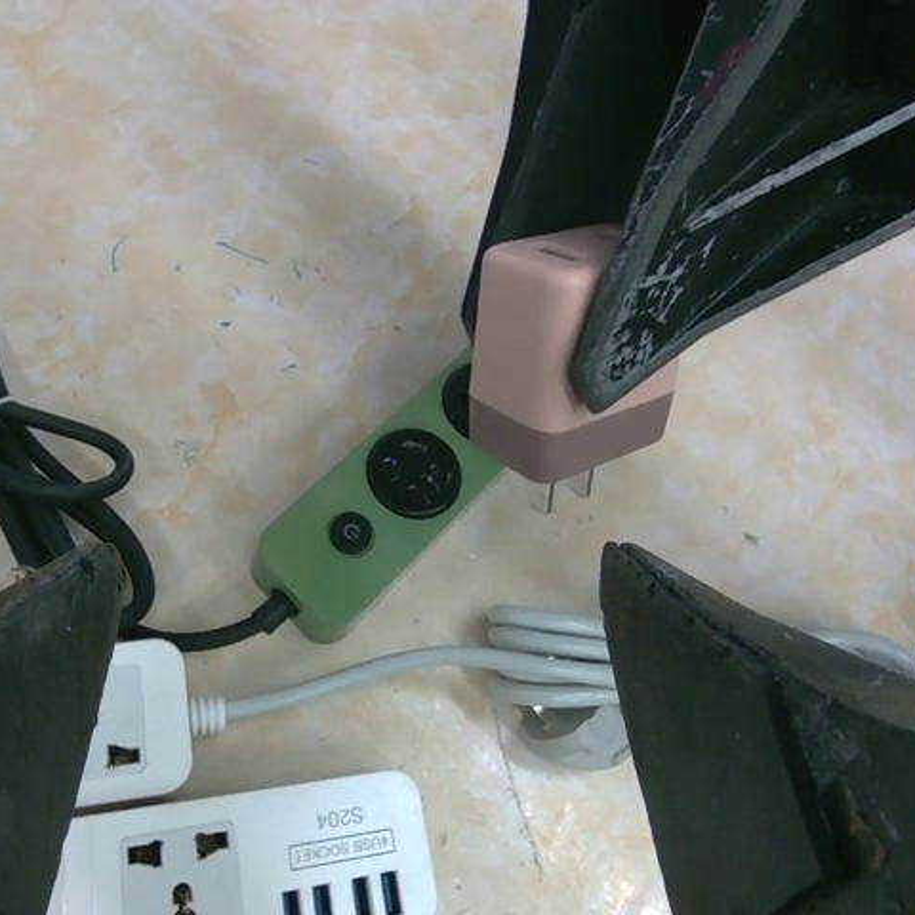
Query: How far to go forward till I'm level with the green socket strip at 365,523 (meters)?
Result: 0.094 meters
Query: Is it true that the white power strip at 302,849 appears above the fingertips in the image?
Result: no
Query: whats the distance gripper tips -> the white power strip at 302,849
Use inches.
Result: 5.7 inches
